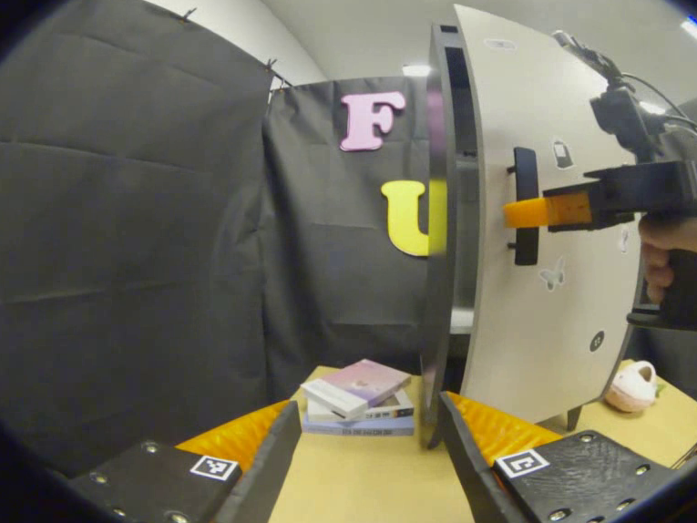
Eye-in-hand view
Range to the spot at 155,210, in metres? The spot at 155,210 is at a depth of 0.692 metres.
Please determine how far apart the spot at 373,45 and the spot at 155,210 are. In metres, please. The distance separating the spot at 373,45 and the spot at 155,210 is roughly 2.527 metres.
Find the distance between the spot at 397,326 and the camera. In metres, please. Seen from the camera, the spot at 397,326 lies at a depth of 1.044 metres.
